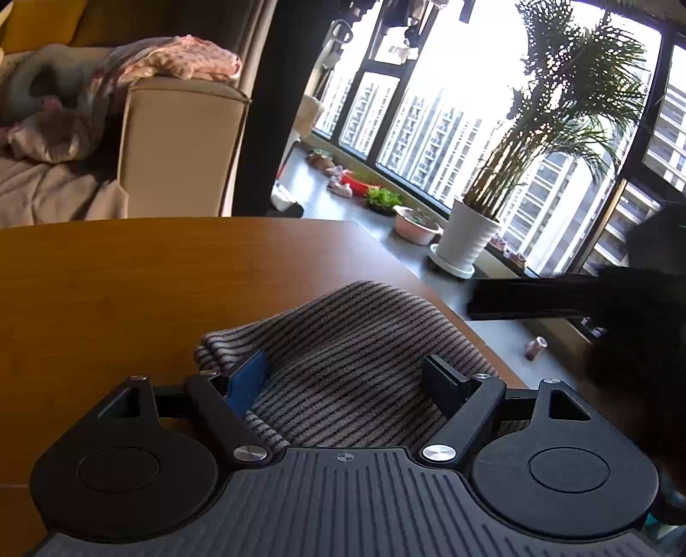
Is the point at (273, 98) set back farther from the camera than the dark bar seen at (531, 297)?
Yes.
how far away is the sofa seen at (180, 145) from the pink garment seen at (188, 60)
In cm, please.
17.7 centimetres.
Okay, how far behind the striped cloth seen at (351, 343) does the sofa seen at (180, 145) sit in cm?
35.0 centimetres.
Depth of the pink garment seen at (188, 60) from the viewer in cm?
44.4 centimetres.
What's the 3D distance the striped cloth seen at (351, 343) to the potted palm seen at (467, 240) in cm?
170.5 centimetres.
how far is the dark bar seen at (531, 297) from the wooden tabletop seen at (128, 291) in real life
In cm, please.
26.5 centimetres.
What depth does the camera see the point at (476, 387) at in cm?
10.1 centimetres.
